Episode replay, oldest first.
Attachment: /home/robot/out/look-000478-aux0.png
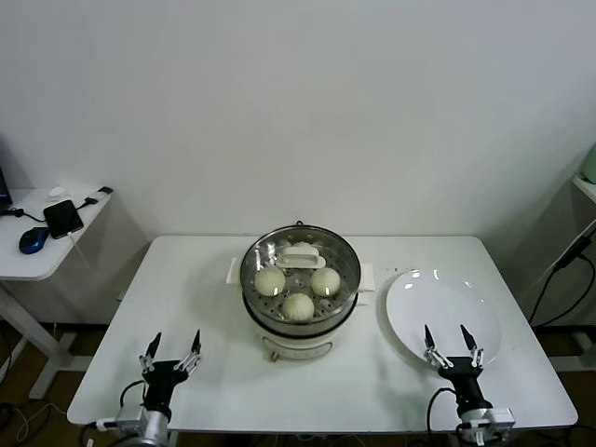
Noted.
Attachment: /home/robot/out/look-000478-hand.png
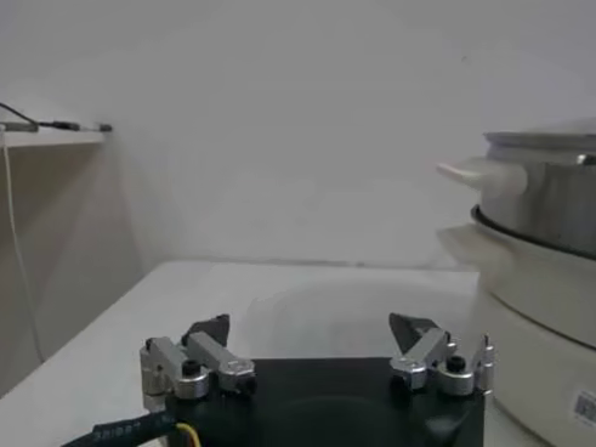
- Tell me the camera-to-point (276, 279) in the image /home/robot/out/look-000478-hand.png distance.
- 0.591 m
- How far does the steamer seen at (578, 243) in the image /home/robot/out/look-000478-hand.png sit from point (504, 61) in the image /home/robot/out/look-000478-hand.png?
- 0.433 m
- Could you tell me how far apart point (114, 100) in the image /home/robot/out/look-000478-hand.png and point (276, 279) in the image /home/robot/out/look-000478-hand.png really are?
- 0.384 m
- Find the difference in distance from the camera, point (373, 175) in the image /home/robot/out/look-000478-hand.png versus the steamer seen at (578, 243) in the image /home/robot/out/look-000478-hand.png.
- 0.386 m
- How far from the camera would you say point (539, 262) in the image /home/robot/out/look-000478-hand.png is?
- 0.268 m
